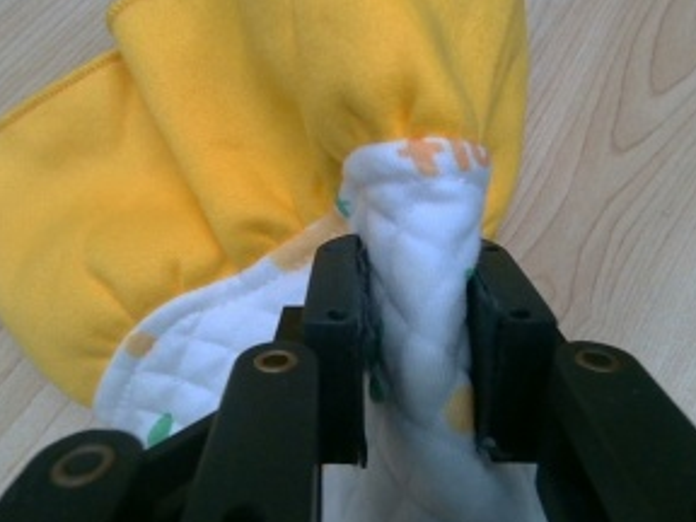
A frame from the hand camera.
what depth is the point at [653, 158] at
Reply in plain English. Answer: The point at [653, 158] sits 177 mm from the camera.
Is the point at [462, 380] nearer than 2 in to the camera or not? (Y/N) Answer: N
